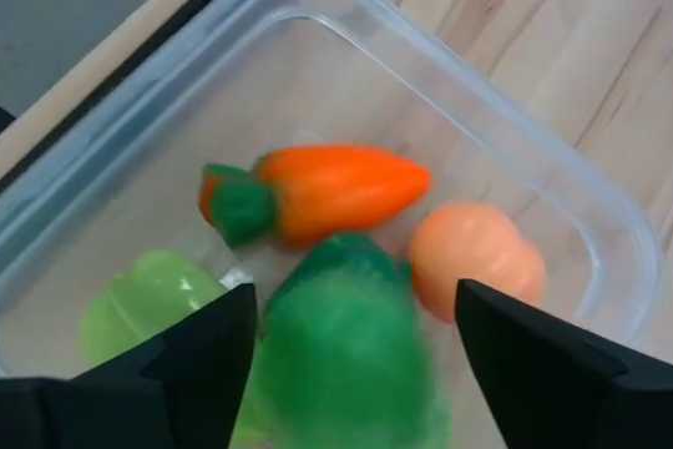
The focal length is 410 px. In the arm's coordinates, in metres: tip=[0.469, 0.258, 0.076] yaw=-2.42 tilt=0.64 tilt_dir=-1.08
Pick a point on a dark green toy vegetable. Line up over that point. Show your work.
Dark green toy vegetable: pixel (343, 331)
Going straight down, the gripper lands at: (350, 300)
Gap right in the image ≈ -0.003 m
Gap up in the image ≈ -0.008 m
Image right, in the arm's axes = (cos(yaw), sin(yaw)) = (cos(-2.42), sin(-2.42)) = (-0.751, -0.661)
Image up, in the arm's axes = (-sin(yaw), cos(yaw)) = (0.661, -0.751)
Move = gap right · image right + gap up · image up = -0.003 · (-0.751, -0.661) + (-0.008) · (0.661, -0.751) = (-0.003, 0.008) m
Target = tip + move = (0.469, 0.258) + (-0.003, 0.008) = (0.466, 0.266) m
Length of the move = √((-0.003)² + 0.008²) = 0.009 m
Lined up to begin with (within 0.02 m)? 0.009 < 0.02, so yes
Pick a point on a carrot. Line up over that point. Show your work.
Carrot: pixel (332, 188)
Going straight down, the gripper lands at: (350, 300)
Gap right in the image ≈ -0.001 m
Gap up in the image ≈ 0.042 m
Image right, in the arm's axes = (cos(yaw), sin(yaw)) = (cos(-2.42), sin(-2.42)) = (-0.751, -0.661)
Image up, in the arm's axes = (-sin(yaw), cos(yaw)) = (0.661, -0.751)
Move = gap right · image right + gap up · image up = -0.001 · (-0.751, -0.661) + 0.042 · (0.661, -0.751) = (0.029, -0.031) m
Target = tip + move = (0.469, 0.258) + (0.029, -0.031) = (0.498, 0.227) m
Length of the move = √(0.029² + (-0.031)²) = 0.042 m
Lined up to begin with (within 0.02 m)? 0.042 ≥ 0.02, so no
